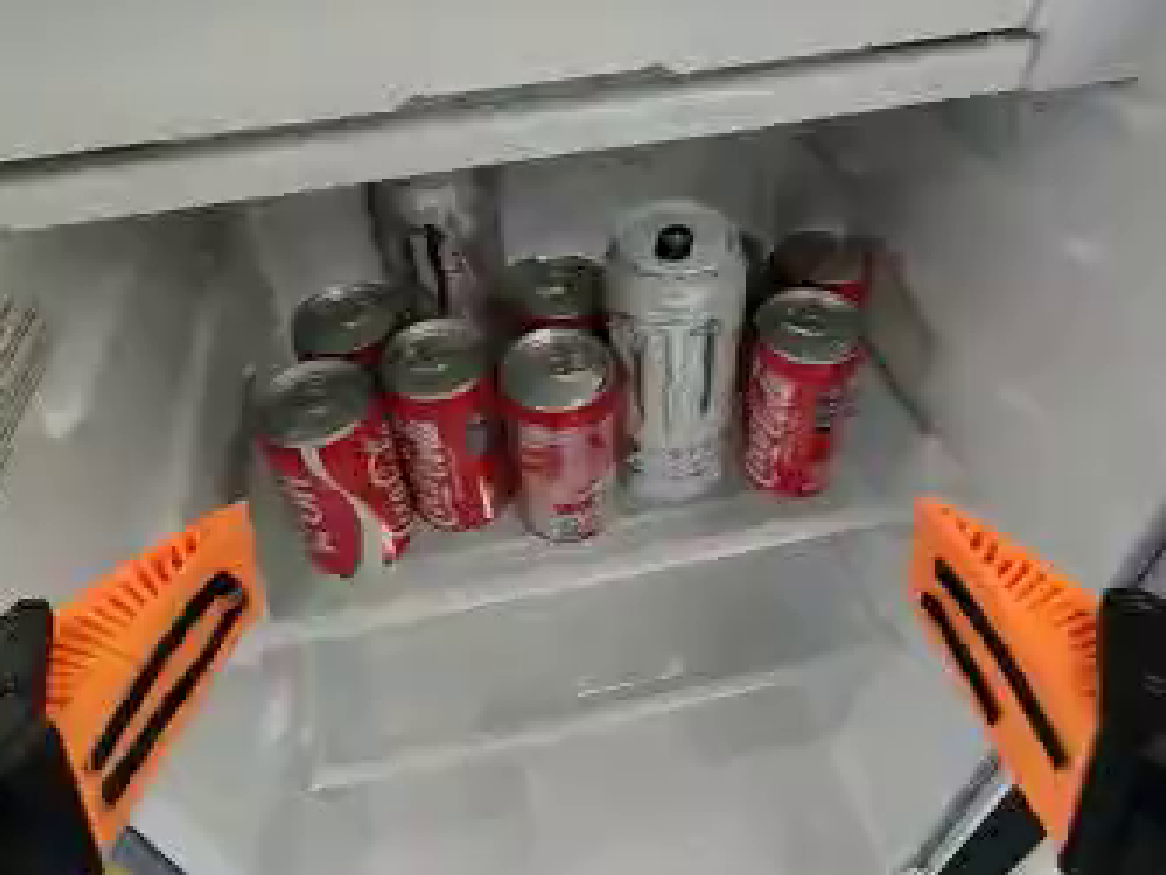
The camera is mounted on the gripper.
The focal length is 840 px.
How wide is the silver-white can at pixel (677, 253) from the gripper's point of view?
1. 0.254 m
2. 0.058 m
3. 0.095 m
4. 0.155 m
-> 2
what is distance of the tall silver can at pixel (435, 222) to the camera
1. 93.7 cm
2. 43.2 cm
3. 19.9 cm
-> 2
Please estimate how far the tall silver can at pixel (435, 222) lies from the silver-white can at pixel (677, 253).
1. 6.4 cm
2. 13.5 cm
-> 2
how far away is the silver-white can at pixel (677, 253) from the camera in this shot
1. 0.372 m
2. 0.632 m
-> 1
